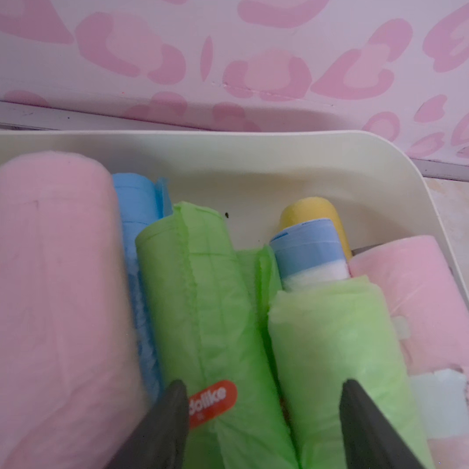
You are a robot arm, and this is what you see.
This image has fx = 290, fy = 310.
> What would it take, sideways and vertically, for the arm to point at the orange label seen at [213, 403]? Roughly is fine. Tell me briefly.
Jog 18 mm to the left and 10 mm down.
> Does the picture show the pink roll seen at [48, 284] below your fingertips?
No.
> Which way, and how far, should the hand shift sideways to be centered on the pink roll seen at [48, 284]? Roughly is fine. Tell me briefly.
It's 69 mm to the left.
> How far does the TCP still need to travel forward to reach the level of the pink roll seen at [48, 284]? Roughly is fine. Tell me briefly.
The pink roll seen at [48, 284] is 14 mm ahead.
